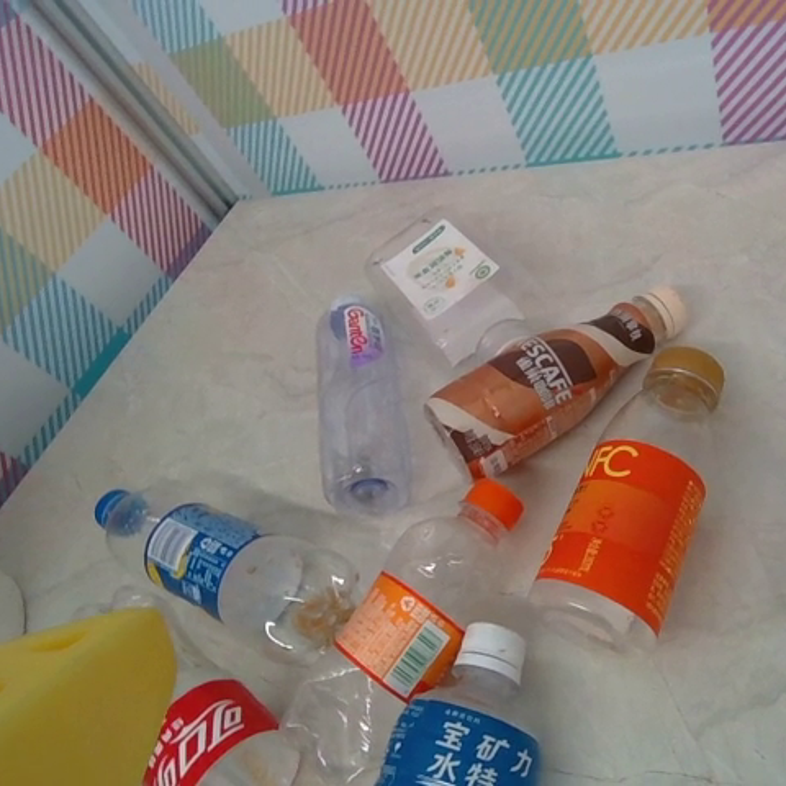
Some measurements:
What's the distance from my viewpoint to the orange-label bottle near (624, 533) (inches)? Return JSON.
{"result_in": 10.8}

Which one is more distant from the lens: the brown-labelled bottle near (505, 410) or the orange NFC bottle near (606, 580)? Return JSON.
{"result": "brown-labelled bottle"}

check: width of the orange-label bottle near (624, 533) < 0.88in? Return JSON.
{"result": false}

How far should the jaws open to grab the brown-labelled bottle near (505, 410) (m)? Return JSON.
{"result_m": 0.052}

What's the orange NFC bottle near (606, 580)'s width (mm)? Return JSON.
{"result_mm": 55}

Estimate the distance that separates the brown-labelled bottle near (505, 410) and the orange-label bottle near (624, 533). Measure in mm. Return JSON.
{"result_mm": 102}

